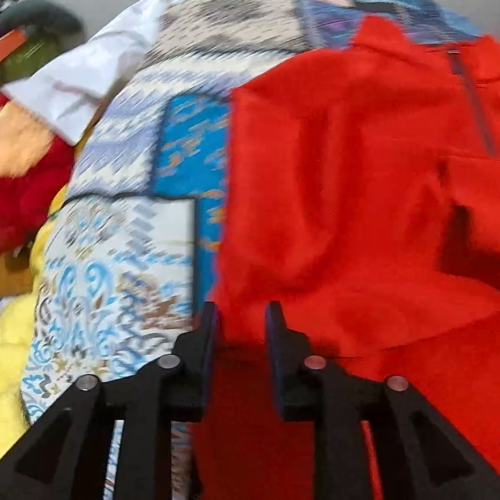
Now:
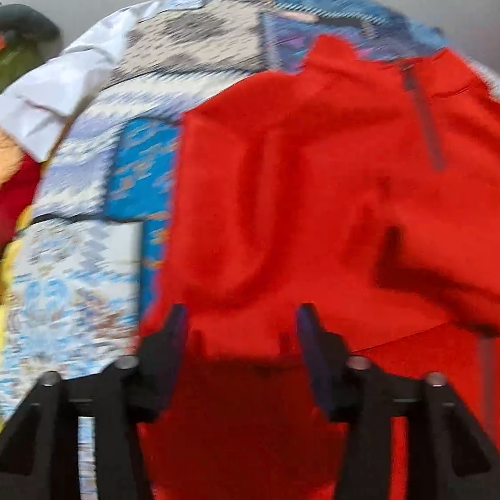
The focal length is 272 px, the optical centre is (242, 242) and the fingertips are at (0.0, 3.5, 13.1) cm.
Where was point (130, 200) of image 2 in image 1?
[179, 177]
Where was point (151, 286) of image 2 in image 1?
[210, 269]
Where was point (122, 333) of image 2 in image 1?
[175, 323]
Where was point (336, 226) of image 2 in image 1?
[396, 208]
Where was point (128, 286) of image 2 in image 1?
[182, 269]
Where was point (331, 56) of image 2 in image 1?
[381, 36]
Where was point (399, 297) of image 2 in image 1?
[461, 282]
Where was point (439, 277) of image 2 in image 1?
out of view
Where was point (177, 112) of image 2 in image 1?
[225, 89]
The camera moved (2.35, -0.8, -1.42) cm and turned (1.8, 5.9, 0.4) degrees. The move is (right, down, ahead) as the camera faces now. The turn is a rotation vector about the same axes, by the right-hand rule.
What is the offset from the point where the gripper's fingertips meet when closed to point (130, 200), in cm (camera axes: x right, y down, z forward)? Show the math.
Same point in image 1: (179, 177)
Lens distortion: too large to triangulate
Depth by eye ≈ 21.0 cm
Right of the camera ≈ -9.2 cm
Down from the camera ≈ -3.5 cm
Offset = (right, down, depth) - fingertips = (-9.2, -3.5, 21.0) - (0.0, 3.5, 13.1) = (-9.2, -7.0, 7.9) cm
Between the fingers? no
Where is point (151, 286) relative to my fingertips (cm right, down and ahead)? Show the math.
Same point in image 1: (210, 269)
Lens distortion: too large to triangulate
Depth by eye ≈ 17.6 cm
Right of the camera ≈ -6.2 cm
Down from the camera ≈ 3.0 cm
Offset = (right, down, depth) - fingertips = (-6.2, 3.0, 17.6) - (0.0, 3.5, 13.1) = (-6.2, -0.5, 4.5) cm
Between the fingers? no
